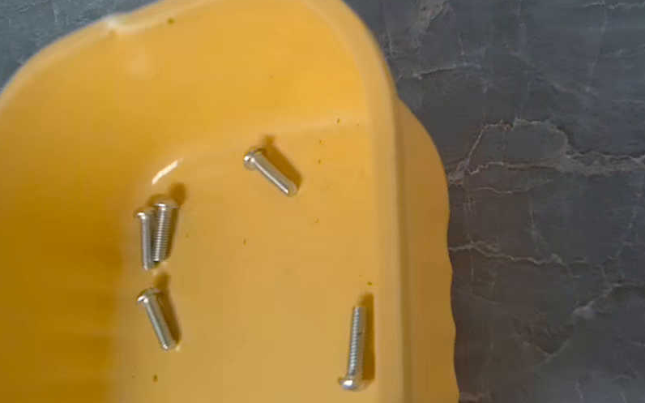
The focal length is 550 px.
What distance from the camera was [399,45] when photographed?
0.198 metres

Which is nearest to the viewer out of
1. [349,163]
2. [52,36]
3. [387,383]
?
[387,383]

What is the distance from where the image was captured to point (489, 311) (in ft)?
0.532

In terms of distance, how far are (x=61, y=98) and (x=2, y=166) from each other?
30 millimetres

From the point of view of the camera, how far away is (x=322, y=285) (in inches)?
7.29

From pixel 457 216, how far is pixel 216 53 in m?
0.093

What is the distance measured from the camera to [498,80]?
175mm

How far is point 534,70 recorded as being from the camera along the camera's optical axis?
0.169m

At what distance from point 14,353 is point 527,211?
0.178 metres

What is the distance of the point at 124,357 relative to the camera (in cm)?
22.1

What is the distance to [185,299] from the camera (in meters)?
0.214

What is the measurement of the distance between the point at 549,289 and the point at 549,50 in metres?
0.072

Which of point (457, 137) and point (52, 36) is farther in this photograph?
point (52, 36)

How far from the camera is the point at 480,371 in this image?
0.526 ft

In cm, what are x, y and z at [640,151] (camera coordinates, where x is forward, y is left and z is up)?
(14.8, -9.3, 1.4)

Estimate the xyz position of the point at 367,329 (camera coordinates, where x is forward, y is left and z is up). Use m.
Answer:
(0.174, -0.015, -0.038)

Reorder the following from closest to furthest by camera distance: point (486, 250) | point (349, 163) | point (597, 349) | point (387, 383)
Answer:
1. point (387, 383)
2. point (597, 349)
3. point (486, 250)
4. point (349, 163)

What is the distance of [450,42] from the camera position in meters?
0.188

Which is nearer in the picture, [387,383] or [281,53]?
[387,383]

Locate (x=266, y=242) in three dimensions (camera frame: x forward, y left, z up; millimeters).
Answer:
(201, 19, -13)

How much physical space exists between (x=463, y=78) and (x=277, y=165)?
7.4 centimetres

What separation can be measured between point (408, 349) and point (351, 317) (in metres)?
0.080

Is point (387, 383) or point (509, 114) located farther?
point (509, 114)
